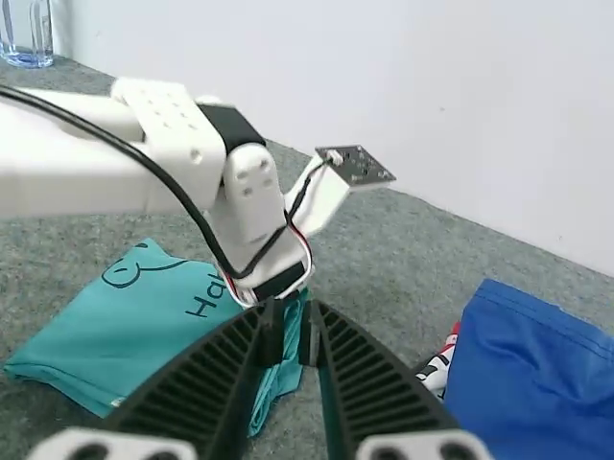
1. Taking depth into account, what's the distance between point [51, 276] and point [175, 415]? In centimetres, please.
~32.9 cm
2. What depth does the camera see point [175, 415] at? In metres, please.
0.083 m or so.
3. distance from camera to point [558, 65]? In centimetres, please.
It's about 46.1 cm away.
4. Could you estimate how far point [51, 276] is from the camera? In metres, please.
0.353 m.
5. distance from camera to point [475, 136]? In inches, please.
Approximately 20.9 in.
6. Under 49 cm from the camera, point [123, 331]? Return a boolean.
true
